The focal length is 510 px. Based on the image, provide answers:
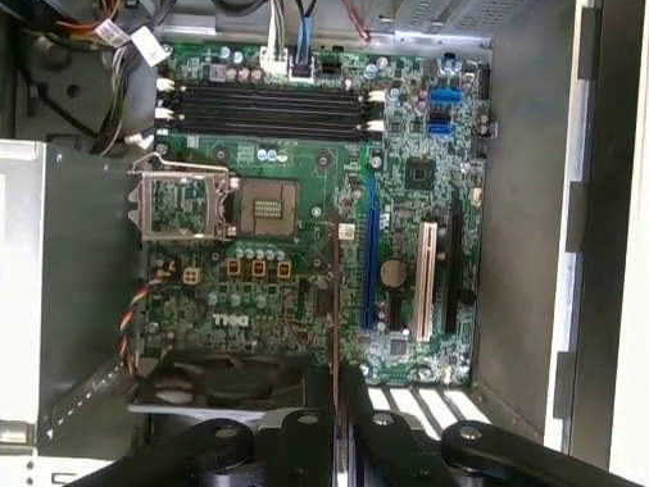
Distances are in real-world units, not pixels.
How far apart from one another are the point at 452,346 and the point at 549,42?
0.714ft

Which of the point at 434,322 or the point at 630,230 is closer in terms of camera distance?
the point at 630,230

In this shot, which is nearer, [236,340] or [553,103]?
[553,103]

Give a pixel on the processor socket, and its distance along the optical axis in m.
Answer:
[259, 208], 0.369 m

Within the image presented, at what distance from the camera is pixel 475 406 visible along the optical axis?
1.179 feet

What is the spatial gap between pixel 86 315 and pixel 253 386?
102 mm

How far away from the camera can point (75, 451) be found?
0.732ft

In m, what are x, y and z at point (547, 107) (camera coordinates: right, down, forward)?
(0.129, -0.079, 0.296)

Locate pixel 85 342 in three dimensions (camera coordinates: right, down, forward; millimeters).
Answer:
(-134, 56, 278)

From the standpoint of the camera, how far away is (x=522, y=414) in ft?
1.04

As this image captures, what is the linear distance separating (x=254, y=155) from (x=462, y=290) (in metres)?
0.18

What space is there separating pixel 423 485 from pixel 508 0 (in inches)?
12.20

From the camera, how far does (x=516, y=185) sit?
333 millimetres

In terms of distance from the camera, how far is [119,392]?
0.33 metres

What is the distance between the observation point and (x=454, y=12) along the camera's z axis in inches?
13.08

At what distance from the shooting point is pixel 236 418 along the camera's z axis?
0.767 feet

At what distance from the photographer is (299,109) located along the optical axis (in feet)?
1.18

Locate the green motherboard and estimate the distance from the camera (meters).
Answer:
(271, 296), 0.376 meters

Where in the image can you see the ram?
[332,296]

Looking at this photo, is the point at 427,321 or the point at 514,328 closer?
the point at 514,328
